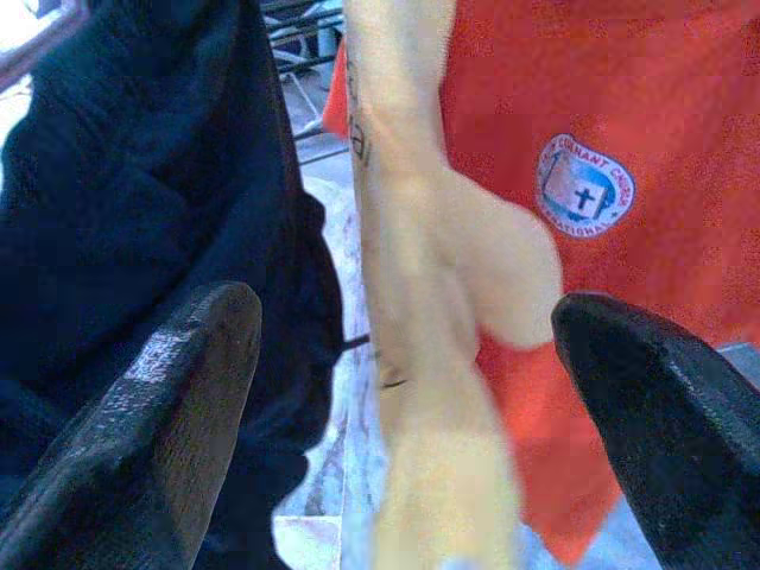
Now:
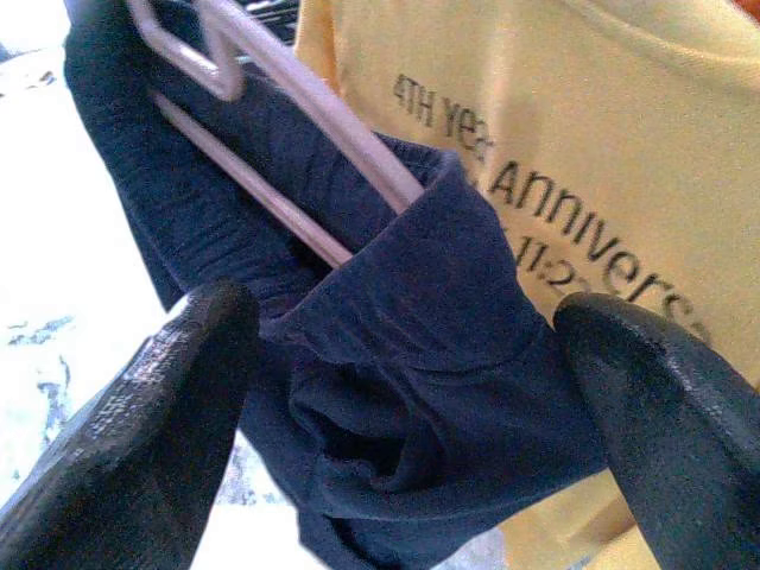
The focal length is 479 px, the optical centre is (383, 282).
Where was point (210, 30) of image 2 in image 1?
out of view
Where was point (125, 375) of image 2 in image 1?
on the gripper
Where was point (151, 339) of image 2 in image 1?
on the gripper
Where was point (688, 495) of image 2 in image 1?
on the gripper
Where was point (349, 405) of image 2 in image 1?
hidden
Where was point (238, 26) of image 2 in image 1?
out of view
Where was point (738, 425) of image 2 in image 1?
on the gripper
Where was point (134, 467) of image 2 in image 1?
on the gripper
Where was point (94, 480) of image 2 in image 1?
on the gripper
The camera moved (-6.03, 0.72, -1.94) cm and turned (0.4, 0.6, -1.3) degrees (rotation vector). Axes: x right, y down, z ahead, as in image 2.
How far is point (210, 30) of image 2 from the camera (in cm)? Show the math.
In image 1: out of view, so can't triangulate
Depth by eye: about 12.5 cm
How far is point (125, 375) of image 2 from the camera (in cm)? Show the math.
In image 1: it moves with the camera, so can't triangulate
Depth by eye: about 6.6 cm
